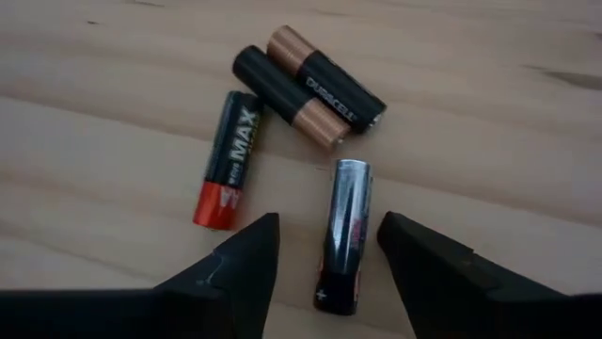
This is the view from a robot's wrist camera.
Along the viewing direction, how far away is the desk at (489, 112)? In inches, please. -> I'd estimate 4.4 in.
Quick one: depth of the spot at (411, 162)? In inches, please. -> 4.4 in, roughly.
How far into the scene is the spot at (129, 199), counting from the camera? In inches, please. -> That's 4.8 in.
